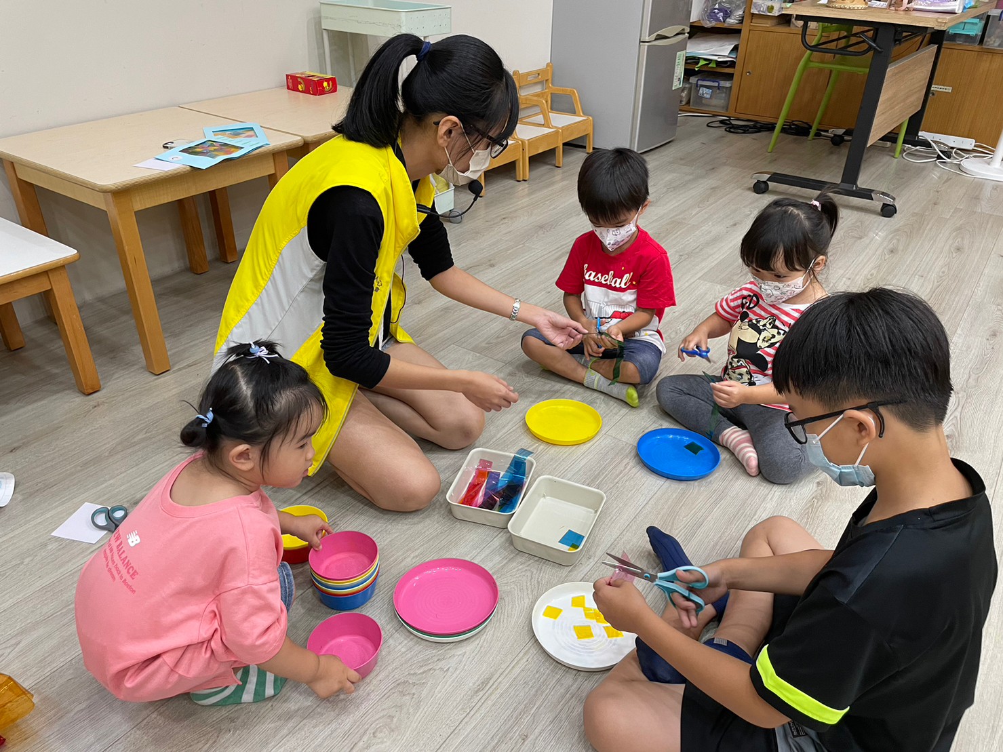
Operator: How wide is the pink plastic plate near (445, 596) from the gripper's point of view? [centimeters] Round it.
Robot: Probably around 16 centimeters.
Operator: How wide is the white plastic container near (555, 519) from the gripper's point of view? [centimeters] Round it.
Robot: Probably around 15 centimeters.
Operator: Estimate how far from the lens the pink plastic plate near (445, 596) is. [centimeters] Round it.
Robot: The camera is 155 centimeters from the pink plastic plate near (445, 596).
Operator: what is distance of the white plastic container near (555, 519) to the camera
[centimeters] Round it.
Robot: I'd say 171 centimeters.
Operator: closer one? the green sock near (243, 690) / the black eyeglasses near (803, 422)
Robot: The black eyeglasses is the nearer one.
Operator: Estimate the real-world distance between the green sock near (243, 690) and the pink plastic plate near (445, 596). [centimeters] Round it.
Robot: It comes to 33 centimeters.
